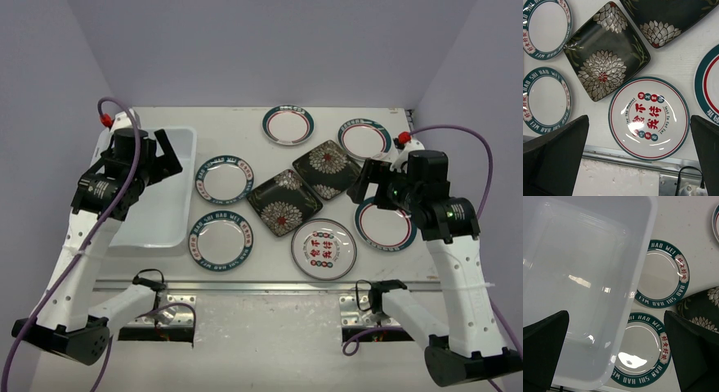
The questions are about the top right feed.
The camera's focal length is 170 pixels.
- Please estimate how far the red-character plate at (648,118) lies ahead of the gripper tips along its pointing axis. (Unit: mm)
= 150
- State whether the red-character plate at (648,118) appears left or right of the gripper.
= right
